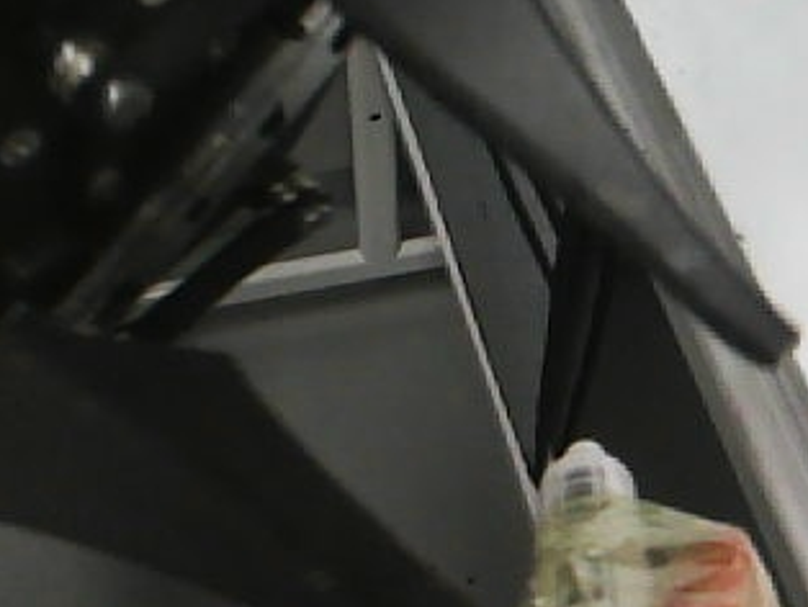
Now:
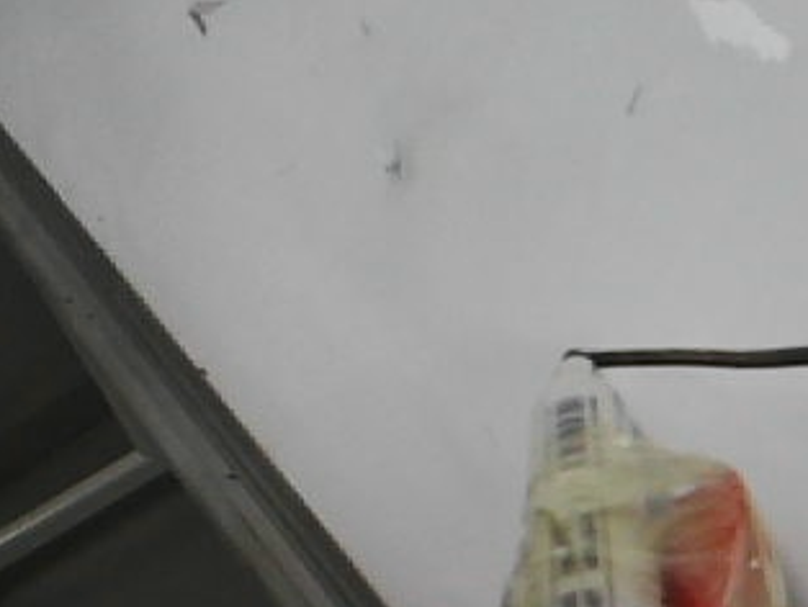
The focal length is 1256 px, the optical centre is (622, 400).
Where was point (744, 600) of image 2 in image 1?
moved
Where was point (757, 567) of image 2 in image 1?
moved
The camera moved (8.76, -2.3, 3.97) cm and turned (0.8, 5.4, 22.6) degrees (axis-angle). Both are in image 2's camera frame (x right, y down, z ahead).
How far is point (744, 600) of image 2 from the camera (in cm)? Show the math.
In image 1: it moved, so can't triangulate
Estimated depth: about 13.8 cm
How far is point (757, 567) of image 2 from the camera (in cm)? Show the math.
In image 1: it moved, so can't triangulate
Estimated depth: about 14.3 cm
